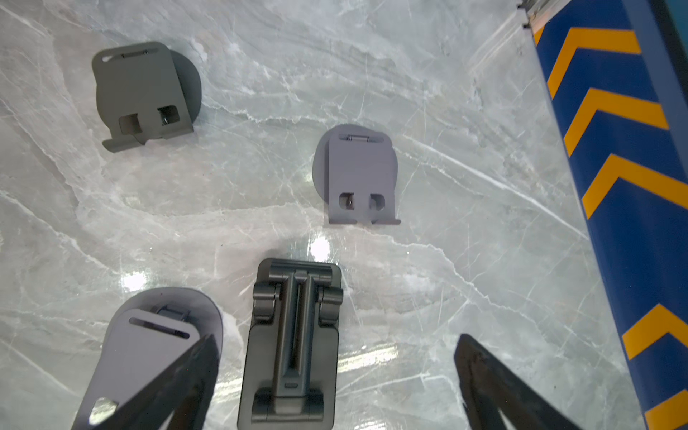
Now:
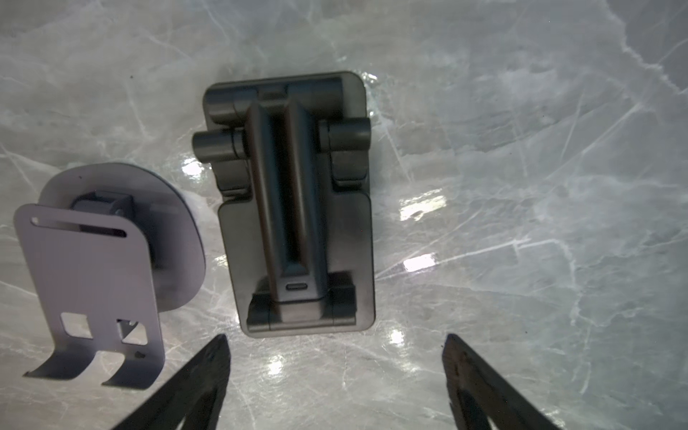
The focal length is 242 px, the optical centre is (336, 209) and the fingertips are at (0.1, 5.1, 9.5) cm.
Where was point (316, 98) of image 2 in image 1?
[321, 278]
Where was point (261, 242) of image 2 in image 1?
[274, 352]
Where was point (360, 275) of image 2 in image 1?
[327, 385]
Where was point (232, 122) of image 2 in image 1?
[277, 281]
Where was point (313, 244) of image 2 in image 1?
[306, 357]
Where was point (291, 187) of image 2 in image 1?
[299, 320]
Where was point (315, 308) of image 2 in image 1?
[299, 404]
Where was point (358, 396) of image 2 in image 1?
out of view
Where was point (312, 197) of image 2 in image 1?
[309, 328]
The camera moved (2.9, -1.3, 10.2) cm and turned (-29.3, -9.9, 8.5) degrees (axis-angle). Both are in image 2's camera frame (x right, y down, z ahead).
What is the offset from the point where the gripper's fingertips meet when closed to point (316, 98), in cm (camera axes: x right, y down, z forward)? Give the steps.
In image 1: (321, 278)
Lens distortion: small, but non-square pixels can throw off triangulation
Depth by eye ≈ 9.1 cm
Right of the camera ≈ -0.7 cm
Down from the camera ≈ -3.9 cm
Offset = (right, down, depth) - fingertips = (-0.7, -3.9, 9.1) - (0.1, 5.1, 9.5) = (-0.8, -9.0, -0.4) cm
Between the fingers? no
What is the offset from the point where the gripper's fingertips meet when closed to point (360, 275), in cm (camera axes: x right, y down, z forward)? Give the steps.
In image 1: (327, 385)
Lens distortion: small, but non-square pixels can throw off triangulation
Depth by eye ≈ 11.9 cm
Right of the camera ≈ 1.2 cm
Down from the camera ≈ 3.0 cm
Offset = (right, down, depth) - fingertips = (1.2, 3.0, 11.9) - (0.1, 5.1, 9.5) = (1.1, -2.1, 2.4) cm
Between the fingers? no
